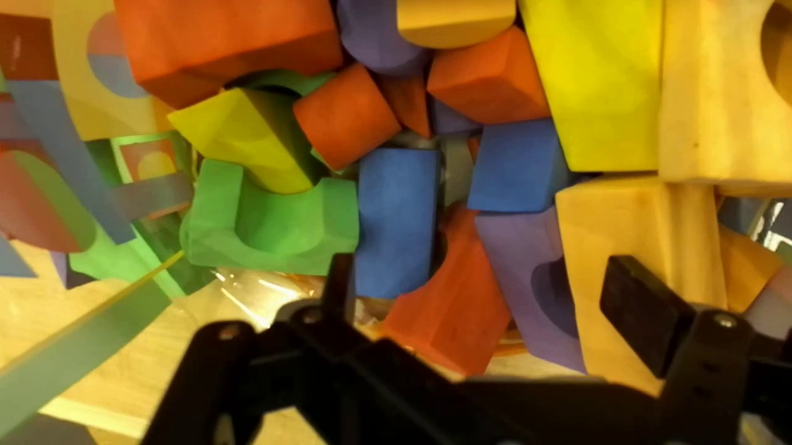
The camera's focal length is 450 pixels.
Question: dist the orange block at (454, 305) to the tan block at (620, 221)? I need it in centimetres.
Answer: 7.4

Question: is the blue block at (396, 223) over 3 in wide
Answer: no

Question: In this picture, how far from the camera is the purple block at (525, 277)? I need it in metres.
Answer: 0.188

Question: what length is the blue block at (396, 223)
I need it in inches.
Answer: 2.7

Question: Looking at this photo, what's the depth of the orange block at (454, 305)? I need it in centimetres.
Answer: 19.2

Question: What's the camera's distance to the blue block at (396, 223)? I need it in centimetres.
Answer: 20.3

